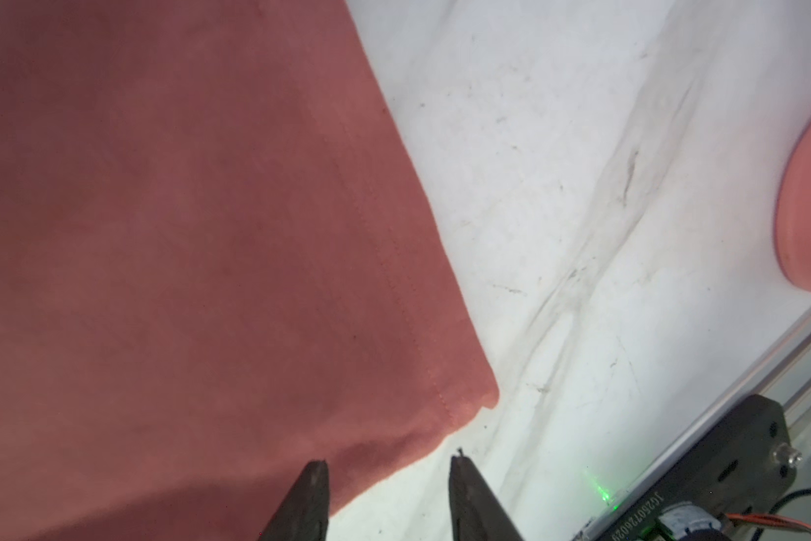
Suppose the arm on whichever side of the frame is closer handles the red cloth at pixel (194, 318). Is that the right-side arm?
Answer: no
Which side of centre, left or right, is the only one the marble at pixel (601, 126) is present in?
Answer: right
